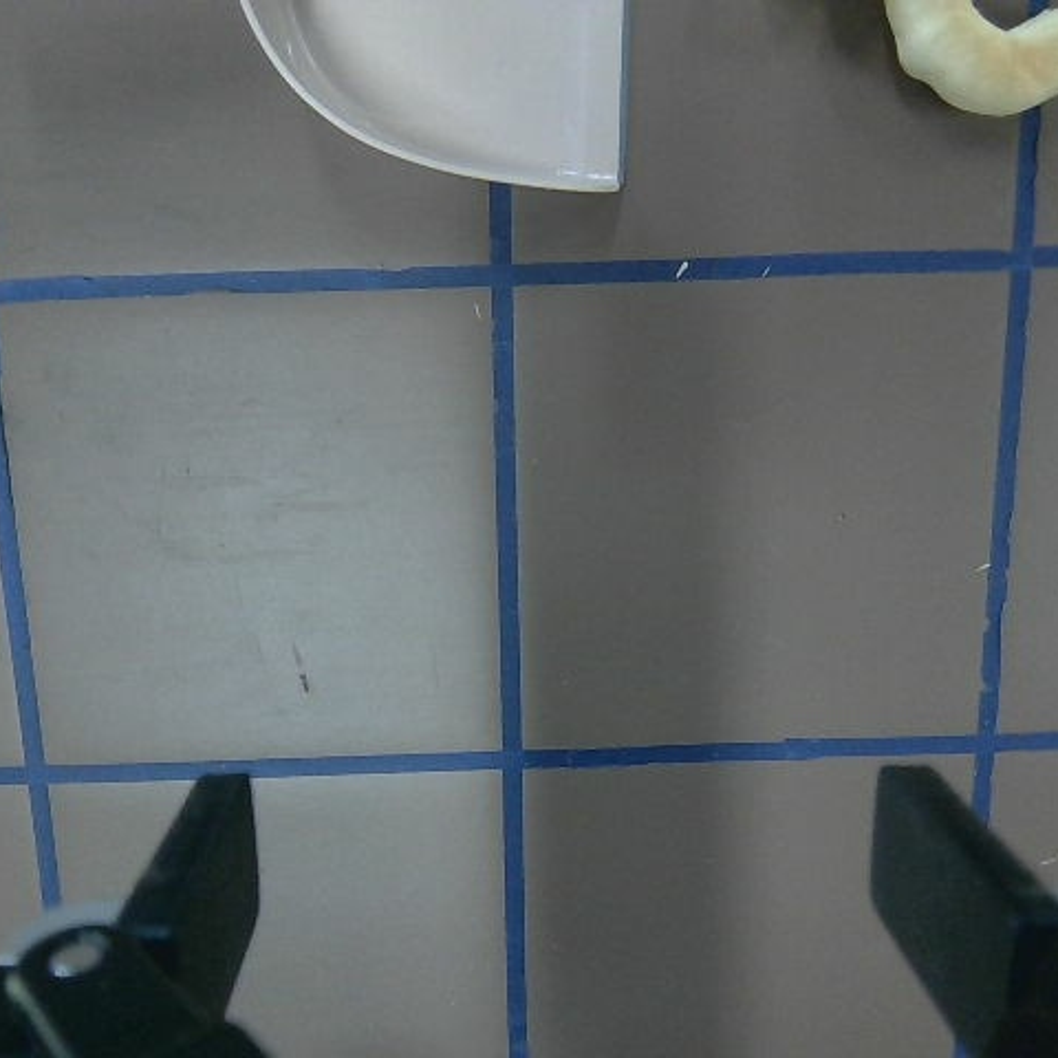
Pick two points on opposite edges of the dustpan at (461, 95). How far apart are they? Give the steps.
Physical size: about 14.0 cm
Edge pixels: (300, 95), (622, 95)
Apparent size = 622 - 300 = 322 px
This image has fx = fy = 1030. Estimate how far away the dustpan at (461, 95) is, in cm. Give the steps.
Depth = focal length * physical size / apparent size = 1030 * 14.0 / 322 = 44.8 cm
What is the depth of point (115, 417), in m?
0.482
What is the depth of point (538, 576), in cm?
49.9
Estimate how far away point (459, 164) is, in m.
0.448
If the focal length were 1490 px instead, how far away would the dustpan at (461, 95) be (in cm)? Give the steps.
Depth = focal length * physical size / apparent size = 1490 * 14.0 / 322 = 64.8 cm
